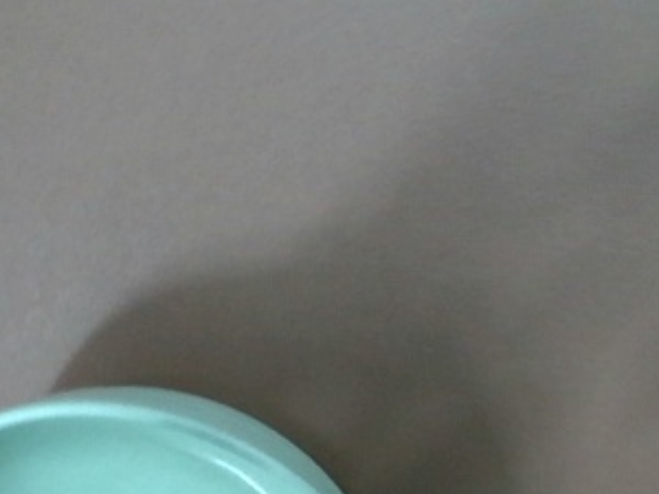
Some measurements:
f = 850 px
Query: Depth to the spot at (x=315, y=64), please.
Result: 205 mm
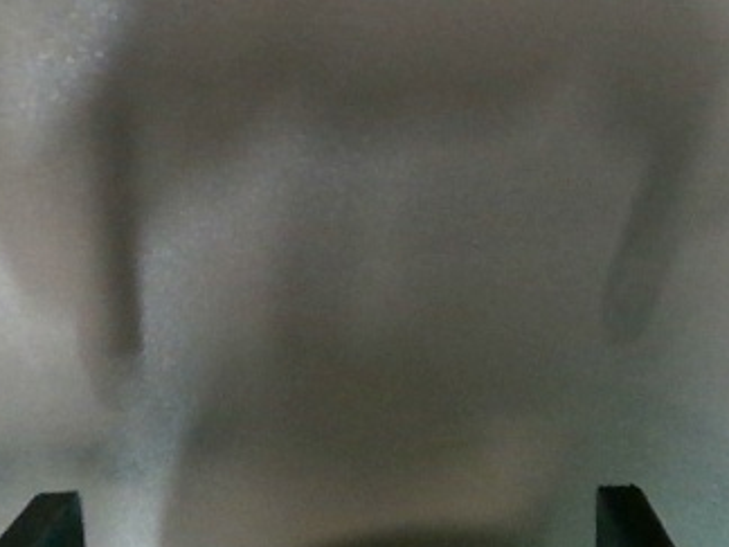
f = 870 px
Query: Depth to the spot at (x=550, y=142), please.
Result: 134 mm
